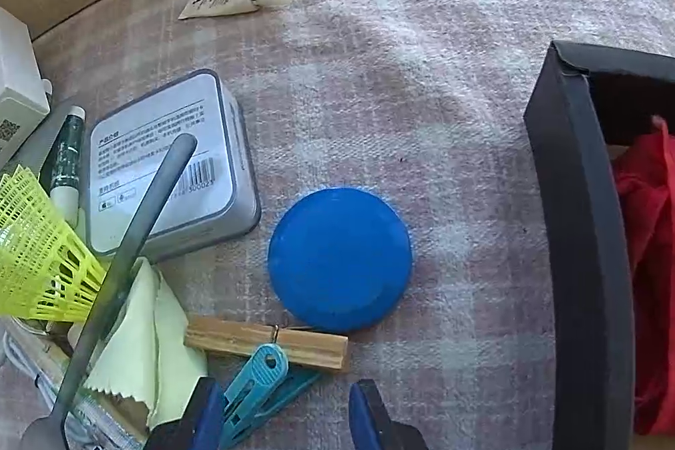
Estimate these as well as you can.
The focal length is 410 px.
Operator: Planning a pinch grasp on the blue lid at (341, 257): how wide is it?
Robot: 4.8 centimetres.
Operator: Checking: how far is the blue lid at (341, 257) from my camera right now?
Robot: 13.4 centimetres.
